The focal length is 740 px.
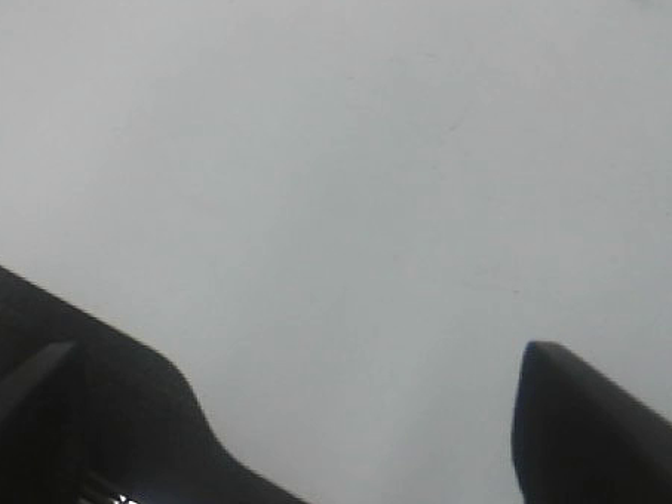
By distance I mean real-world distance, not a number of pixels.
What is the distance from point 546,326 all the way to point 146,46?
24.6cm

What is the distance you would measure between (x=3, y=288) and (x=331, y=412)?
0.549ft

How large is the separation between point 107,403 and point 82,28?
19.8cm

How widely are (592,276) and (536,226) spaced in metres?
0.034

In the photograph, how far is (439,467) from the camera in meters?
0.332

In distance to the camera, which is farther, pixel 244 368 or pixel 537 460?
pixel 244 368

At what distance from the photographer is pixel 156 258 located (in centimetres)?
35.8

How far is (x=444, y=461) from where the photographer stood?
1.090 feet

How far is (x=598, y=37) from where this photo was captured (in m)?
0.386

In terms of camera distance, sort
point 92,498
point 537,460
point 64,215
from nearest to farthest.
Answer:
point 537,460, point 92,498, point 64,215

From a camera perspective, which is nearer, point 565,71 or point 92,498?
point 92,498

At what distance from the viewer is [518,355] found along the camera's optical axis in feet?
1.129

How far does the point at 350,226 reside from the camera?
36.0cm

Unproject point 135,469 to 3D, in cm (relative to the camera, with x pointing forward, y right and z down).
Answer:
(33.2, -8.9, 9.6)

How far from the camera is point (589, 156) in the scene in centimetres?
36.9

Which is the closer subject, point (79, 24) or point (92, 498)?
point (92, 498)

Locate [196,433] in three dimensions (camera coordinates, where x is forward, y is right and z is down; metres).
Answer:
(0.337, -0.063, 0.081)

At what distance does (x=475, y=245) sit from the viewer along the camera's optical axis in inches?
14.08

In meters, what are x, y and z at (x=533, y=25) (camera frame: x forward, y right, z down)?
(0.388, 0.103, -0.119)

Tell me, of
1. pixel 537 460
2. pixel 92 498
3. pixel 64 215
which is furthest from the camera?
pixel 64 215

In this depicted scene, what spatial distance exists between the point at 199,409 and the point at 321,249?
0.093 m

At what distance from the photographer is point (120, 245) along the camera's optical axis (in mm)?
359
